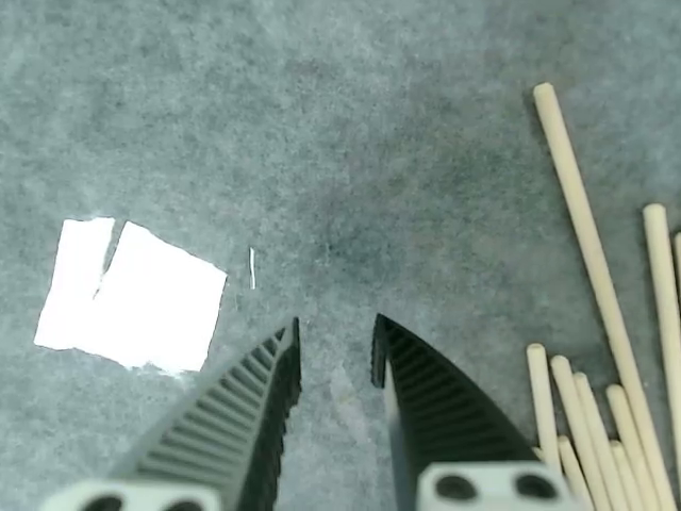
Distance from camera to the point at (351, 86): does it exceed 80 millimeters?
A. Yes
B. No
A
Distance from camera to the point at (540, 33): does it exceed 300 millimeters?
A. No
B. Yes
A
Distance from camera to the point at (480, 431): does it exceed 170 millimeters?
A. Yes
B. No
B
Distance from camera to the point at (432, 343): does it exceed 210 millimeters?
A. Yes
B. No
B
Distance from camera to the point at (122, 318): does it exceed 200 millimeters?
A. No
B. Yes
A
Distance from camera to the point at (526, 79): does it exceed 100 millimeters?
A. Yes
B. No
A
